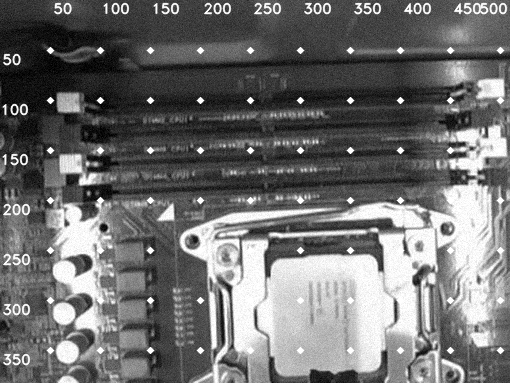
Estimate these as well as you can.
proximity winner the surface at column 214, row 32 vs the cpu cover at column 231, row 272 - the surface at column 214, row 32
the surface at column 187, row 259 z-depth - 20.0 cm
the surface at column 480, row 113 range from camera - 17.7 cm
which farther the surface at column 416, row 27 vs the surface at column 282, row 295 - the surface at column 282, row 295
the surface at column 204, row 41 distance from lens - 17.8 cm
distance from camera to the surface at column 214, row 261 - 19.4 cm
